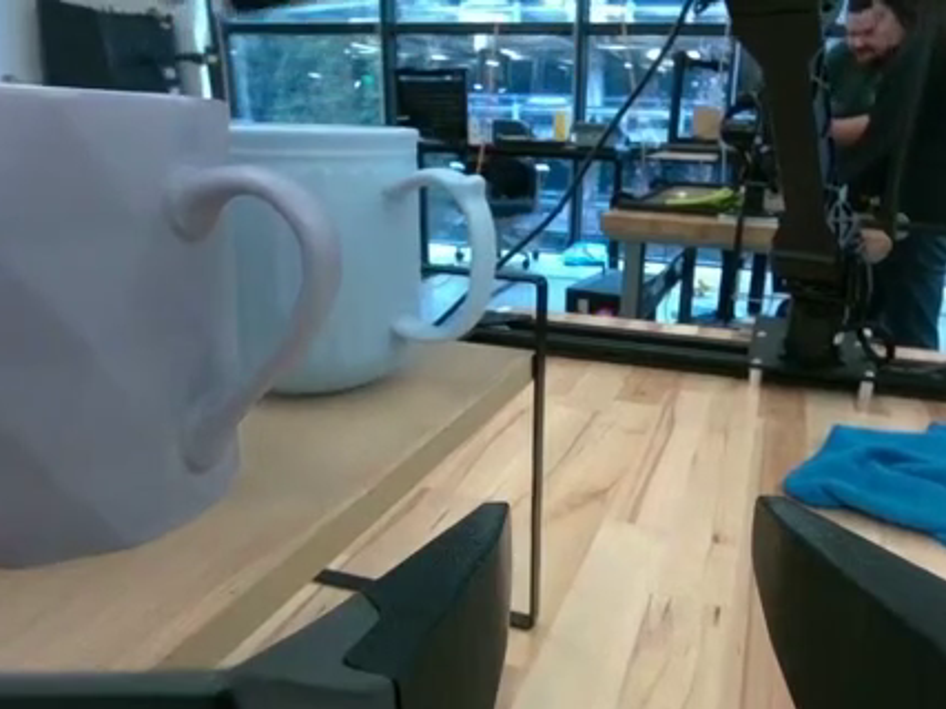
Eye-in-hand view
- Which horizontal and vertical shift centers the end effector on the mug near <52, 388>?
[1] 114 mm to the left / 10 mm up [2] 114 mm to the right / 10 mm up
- [1] 114 mm to the left / 10 mm up
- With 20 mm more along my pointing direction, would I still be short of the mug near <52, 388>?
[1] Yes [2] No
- [1] Yes
